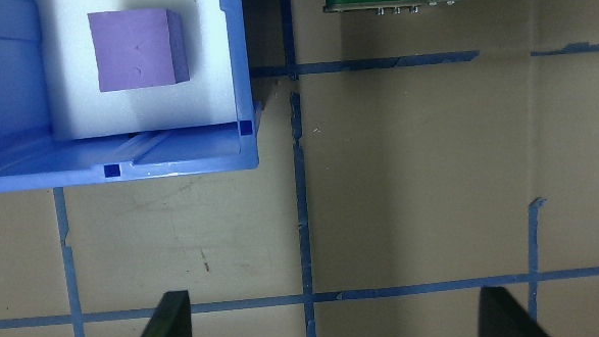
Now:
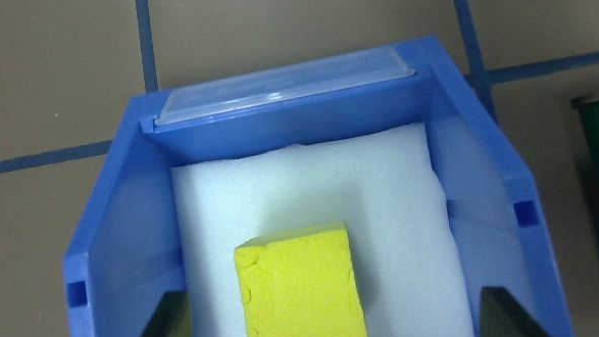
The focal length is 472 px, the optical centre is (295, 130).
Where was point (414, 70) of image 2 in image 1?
out of view
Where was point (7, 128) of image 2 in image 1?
out of view
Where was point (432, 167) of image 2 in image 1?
out of view
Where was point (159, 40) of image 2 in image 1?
out of view
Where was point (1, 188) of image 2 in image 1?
out of view
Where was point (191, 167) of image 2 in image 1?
out of view
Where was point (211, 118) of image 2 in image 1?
out of view
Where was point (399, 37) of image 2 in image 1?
out of view
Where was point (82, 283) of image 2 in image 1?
out of view
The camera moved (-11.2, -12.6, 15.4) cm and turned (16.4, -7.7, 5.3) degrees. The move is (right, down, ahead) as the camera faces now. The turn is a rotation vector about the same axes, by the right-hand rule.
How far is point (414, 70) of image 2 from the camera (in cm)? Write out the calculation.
In image 1: out of view, so can't triangulate
Depth ≈ 27.3 cm
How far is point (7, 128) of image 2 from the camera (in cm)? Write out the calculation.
In image 1: out of view, so can't triangulate
Depth ≈ 36.6 cm
